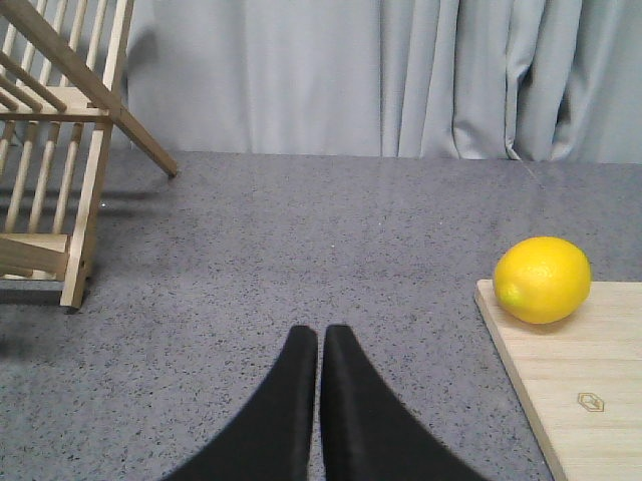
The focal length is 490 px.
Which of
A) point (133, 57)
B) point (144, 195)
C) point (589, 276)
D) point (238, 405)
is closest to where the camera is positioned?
point (238, 405)

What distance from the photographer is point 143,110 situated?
70.7 centimetres

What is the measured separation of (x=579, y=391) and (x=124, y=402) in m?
0.317

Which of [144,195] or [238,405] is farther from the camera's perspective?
[144,195]

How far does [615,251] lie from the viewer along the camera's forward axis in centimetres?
53.5

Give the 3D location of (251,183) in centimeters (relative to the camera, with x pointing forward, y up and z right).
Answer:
(65.8, 4.9, -9.4)

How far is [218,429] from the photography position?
335mm

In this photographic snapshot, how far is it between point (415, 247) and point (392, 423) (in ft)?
1.539

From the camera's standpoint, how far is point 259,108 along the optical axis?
72.1 centimetres

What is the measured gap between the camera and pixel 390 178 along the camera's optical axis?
2.229 ft

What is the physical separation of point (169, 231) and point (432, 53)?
411mm

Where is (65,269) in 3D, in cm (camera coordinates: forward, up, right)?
(42.9, -4.2, -22.0)

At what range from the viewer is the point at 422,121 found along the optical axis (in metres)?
0.717

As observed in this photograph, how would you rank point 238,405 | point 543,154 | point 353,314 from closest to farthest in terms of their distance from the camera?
1. point 238,405
2. point 353,314
3. point 543,154

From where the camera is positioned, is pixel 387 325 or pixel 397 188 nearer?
pixel 387 325

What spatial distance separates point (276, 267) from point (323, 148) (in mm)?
299

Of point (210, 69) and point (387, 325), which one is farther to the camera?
point (210, 69)

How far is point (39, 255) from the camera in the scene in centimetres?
39.0

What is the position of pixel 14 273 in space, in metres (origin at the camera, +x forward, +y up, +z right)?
(0.394, -0.042, -0.242)

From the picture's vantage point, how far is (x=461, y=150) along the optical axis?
2.470 ft

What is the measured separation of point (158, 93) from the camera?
27.38 inches

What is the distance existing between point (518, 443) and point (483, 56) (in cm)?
50.0

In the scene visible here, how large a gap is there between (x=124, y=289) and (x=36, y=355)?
0.092m
